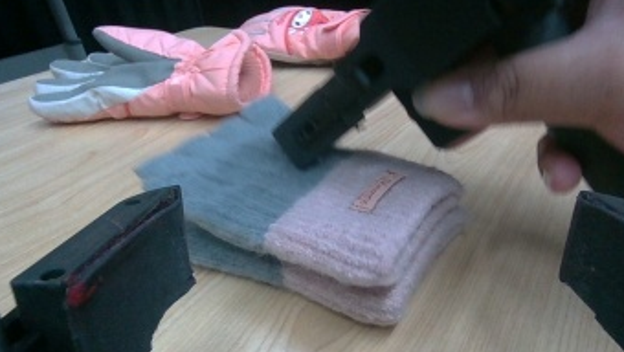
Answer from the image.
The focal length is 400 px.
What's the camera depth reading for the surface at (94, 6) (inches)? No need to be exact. It's 56 inches away.
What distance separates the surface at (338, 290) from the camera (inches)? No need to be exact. Somewhere near 6 inches.
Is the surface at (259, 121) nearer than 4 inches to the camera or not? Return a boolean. false
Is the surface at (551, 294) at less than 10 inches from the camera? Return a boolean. true
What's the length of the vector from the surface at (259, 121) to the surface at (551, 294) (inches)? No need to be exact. About 7 inches, straight-line.
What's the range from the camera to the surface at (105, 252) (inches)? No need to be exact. About 3 inches from the camera.
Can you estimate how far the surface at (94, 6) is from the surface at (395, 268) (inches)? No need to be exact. 64 inches
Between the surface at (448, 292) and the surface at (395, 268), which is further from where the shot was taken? The surface at (448, 292) is farther.
